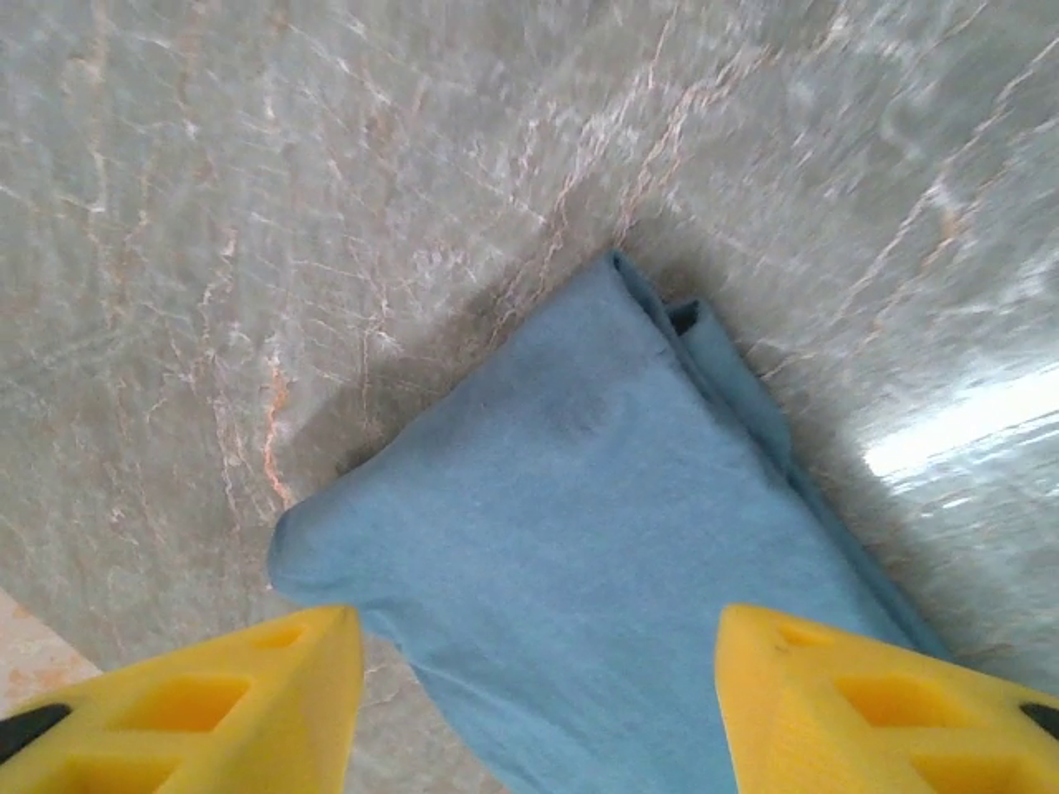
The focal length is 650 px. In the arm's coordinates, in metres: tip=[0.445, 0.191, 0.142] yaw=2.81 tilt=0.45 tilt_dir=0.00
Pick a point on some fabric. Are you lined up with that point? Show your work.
Fabric: pixel (550, 541)
Spot straight below the gripper: (700, 323)
Error right in the image ≈ -0.033 m
Error up in the image ≈ -0.079 m
Image right, in the arm's axes = (cos(yaw), sin(yaw)) = (cos(2.81), sin(2.81)) = (-0.946, 0.326)
Image up, in the arm's axes = (-sin(yaw), cos(yaw)) = (-0.326, -0.946)
Move = error right * image right + error up * image up = -0.033 * (-0.946, 0.326) + (-0.079) * (-0.326, -0.946) = (0.057, 0.064) m
New position = tip + move = (0.445, 0.191) + (0.057, 0.064) = (0.502, 0.255) m
Distance to move = sqrt(0.057^2 + 0.064^2) = 0.086 m
Lined up (within 0.02 m)? 0.086 >= 0.02, so no
